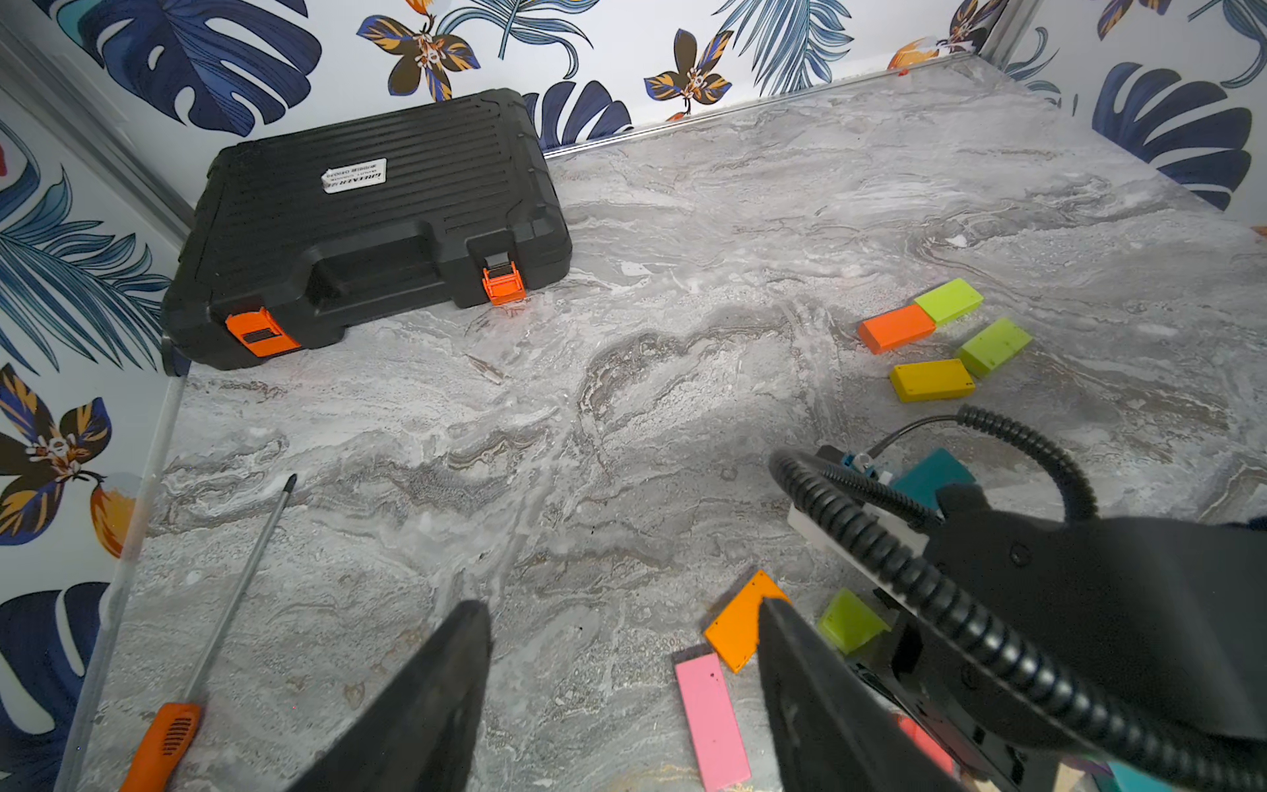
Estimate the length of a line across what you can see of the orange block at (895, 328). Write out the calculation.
Physical size ≈ 6.7 cm
Edge pixels: (863, 341), (929, 316)
Size in pixels = sqrt((929 - 863)^2 + (341 - 316)^2) = 71 px
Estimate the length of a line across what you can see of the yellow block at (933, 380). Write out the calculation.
Physical size ≈ 6.5 cm
Edge pixels: (893, 385), (970, 376)
Size in pixels = sqrt((970 - 893)^2 + (385 - 376)^2) = 78 px
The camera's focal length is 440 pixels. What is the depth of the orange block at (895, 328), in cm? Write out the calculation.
Distance = focal length * physical size / size in pixels = 440 * 6.7 / 71 = 41.5 cm
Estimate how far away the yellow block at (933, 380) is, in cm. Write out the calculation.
Distance = focal length * physical size / size in pixels = 440 * 6.5 / 78 = 36.7 cm
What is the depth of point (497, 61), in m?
0.545
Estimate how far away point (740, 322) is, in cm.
44.2
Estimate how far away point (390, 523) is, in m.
0.357
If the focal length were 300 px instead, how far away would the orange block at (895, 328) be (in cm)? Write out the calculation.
Distance = focal length * physical size / size in pixels = 300 * 6.7 / 71 = 28.3 cm
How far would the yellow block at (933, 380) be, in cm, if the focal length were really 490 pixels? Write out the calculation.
Distance = focal length * physical size / size in pixels = 490 * 6.5 / 78 = 40.8 cm
